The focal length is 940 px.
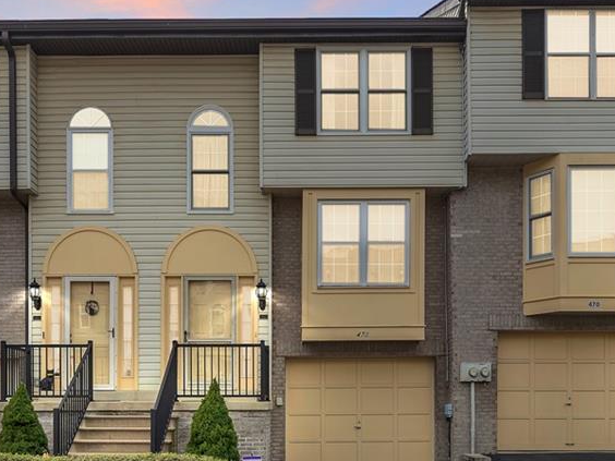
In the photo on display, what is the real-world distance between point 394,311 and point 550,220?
124 inches

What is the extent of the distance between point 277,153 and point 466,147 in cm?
334

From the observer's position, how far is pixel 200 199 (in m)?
17.7

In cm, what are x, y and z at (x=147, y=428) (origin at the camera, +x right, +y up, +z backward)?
(-257, -320, -1518)

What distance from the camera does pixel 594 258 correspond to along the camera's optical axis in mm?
16161

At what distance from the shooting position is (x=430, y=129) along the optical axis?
55.6 feet

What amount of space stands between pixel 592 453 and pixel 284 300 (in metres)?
6.17

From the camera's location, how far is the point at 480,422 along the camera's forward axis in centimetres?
1691

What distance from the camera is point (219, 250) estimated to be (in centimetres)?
1748

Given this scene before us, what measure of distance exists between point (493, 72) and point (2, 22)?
28.7 ft

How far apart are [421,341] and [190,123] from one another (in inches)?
232

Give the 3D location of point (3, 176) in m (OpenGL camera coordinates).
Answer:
(-5.44, 0.98, -16.90)

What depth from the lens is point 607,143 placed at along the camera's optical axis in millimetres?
16339

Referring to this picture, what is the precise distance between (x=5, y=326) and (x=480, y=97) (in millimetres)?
9543

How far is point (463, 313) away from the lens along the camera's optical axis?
17041mm

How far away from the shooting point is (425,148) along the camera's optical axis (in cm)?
1694

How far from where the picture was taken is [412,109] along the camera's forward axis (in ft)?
55.8

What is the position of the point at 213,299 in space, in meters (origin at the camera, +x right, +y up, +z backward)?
(-1.76, -1.28, -17.60)
